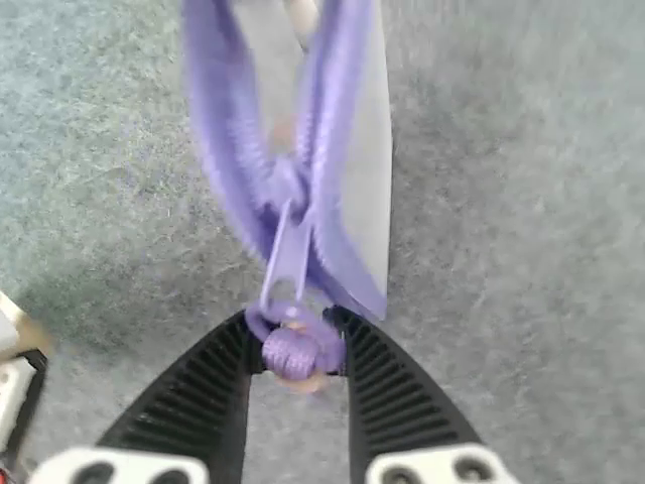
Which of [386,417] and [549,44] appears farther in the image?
[549,44]

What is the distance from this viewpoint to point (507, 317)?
30.0 cm

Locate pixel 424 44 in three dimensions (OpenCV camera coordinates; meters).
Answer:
(0.064, -0.136, 0.313)

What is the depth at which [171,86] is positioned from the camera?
292mm

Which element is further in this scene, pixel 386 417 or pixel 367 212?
pixel 367 212

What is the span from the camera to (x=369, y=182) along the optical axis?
293 millimetres

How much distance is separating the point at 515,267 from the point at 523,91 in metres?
0.123

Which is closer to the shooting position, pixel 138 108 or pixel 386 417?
pixel 386 417

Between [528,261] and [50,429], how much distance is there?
1.024ft

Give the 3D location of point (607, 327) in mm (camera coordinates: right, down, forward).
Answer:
(185, 57, 307)

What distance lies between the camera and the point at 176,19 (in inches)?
11.67

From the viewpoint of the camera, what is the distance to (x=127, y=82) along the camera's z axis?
28.9 centimetres

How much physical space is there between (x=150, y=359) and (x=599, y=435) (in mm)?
290

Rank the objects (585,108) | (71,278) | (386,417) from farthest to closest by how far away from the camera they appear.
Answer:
(585,108) → (71,278) → (386,417)

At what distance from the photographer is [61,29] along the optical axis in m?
0.289

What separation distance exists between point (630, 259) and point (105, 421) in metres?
0.353

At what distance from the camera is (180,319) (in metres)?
0.277

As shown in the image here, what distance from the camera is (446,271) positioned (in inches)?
11.78

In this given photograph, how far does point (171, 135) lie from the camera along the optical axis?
288mm

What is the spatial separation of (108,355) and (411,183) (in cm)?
21.6

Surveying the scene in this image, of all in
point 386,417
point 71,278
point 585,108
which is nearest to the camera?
point 386,417

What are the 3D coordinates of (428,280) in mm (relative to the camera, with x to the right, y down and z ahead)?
(63, 25, 297)

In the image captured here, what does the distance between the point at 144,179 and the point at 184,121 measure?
45 mm
